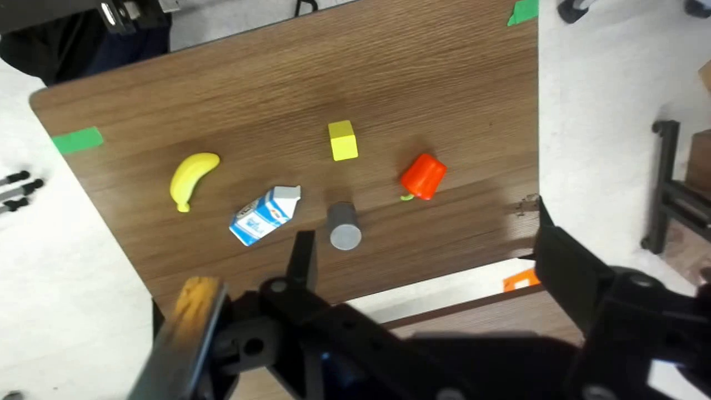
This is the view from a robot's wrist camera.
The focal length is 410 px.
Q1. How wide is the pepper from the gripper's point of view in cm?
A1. roughly 4.5 centimeters

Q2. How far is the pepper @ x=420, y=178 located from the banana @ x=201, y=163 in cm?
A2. roughly 29.1 centimeters

